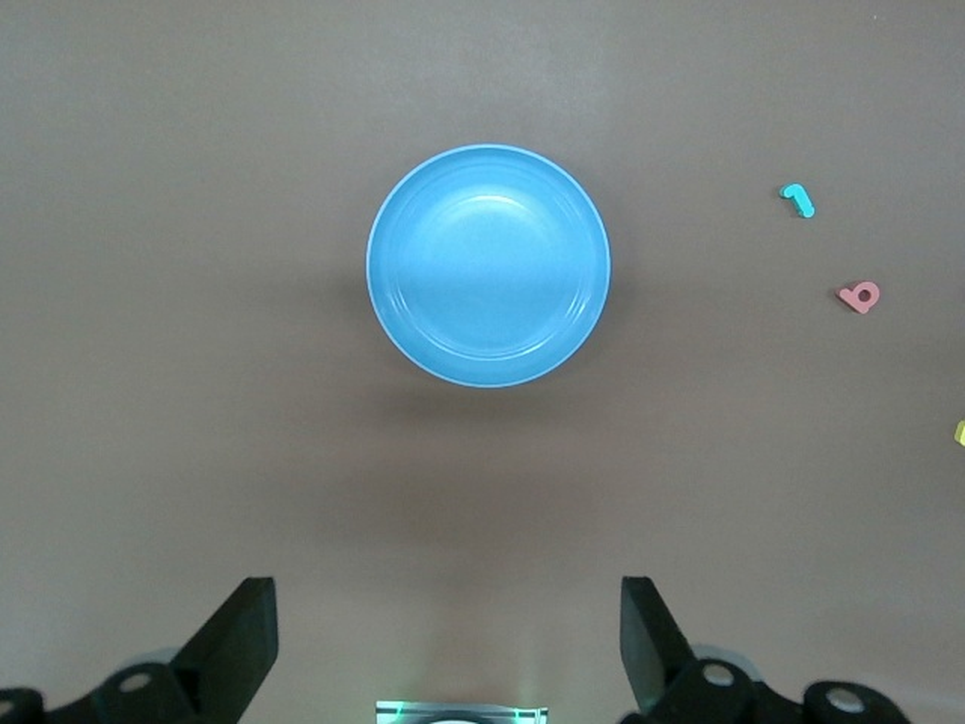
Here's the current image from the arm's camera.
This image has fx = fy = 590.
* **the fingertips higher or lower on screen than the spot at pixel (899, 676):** higher
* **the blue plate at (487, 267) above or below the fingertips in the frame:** above
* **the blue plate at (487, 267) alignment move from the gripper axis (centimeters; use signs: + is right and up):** [1, 12]
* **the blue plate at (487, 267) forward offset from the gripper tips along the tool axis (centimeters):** 34
